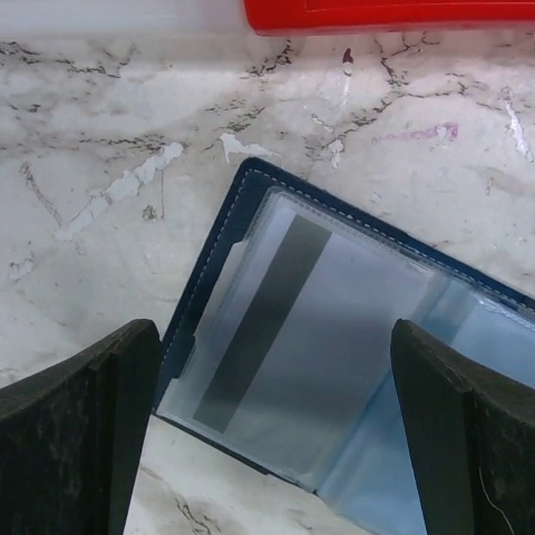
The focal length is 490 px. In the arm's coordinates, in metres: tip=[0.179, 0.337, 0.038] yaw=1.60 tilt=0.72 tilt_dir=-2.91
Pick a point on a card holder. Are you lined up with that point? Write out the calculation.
Card holder: pixel (309, 279)
Spot straight below the gripper: (287, 312)
Gap right in the picture: about 0.008 m
Gap up in the picture: about 0.013 m
Picture right, in the arm's axes = (cos(yaw), sin(yaw)) = (cos(1.60), sin(1.60)) = (-0.029, 1.000)
Picture up, in the arm's axes = (-sin(yaw), cos(yaw)) = (-1.000, -0.029)
Move = gap right * picture right + gap up * picture up = 0.008 * (-0.029, 1.000) + 0.013 * (-1.000, -0.029) = (-0.013, 0.008) m
New position = tip + move = (0.179, 0.337) + (-0.013, 0.008) = (0.166, 0.345) m
Distance to move = sqrt((-0.013)^2 + 0.008^2) = 0.015 m
Lined up (within 0.02 m)? 0.015 < 0.02, so yes
